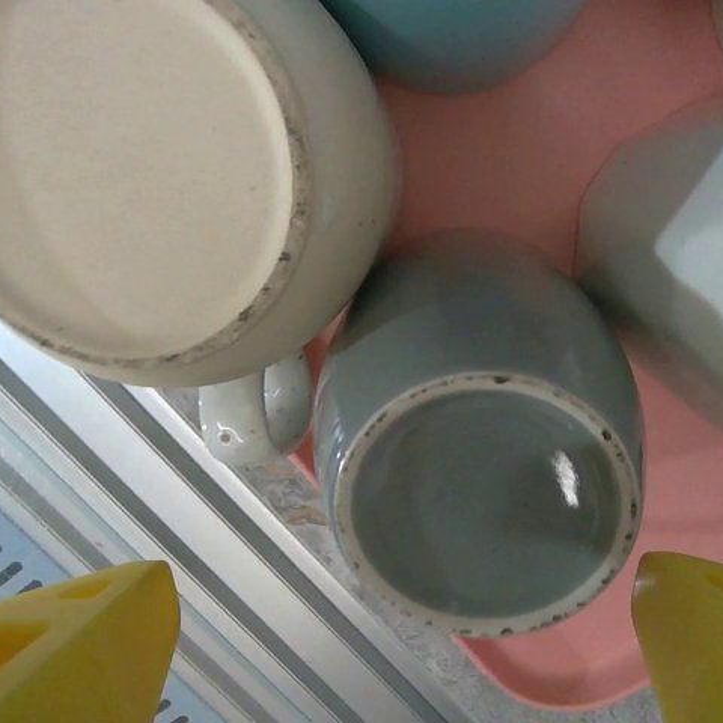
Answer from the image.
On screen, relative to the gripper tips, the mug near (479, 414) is higher.
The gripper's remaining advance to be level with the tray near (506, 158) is 5 inches.
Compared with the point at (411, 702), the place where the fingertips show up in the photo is higher.
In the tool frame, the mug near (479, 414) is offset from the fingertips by 0 inches to the right, 1 inch up and 1 inch forward.
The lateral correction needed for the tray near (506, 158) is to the right.
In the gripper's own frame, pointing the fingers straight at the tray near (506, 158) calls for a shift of 1 inch to the right and 2 inches up.
